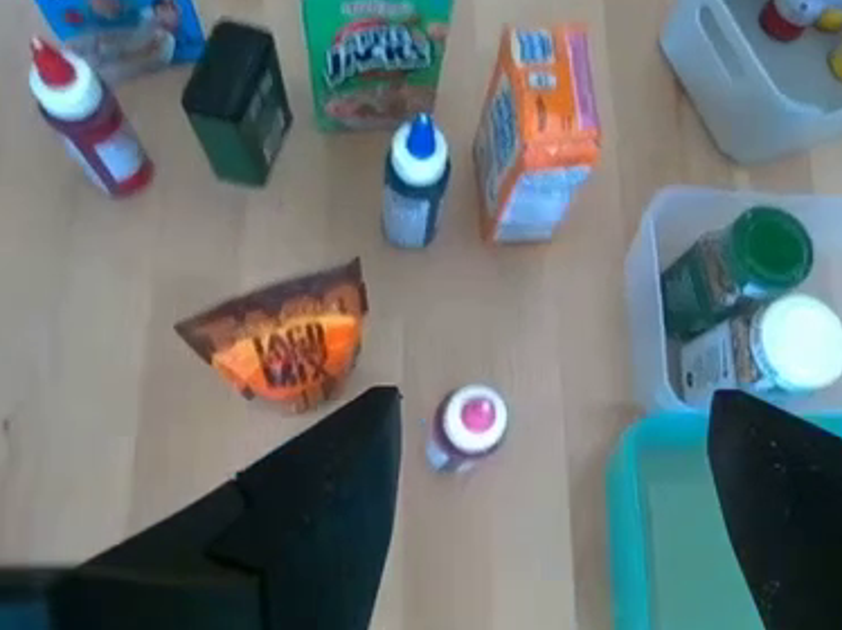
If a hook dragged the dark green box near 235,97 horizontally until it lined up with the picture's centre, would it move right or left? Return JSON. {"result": "right"}
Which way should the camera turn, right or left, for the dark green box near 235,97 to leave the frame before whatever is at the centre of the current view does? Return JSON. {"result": "right"}
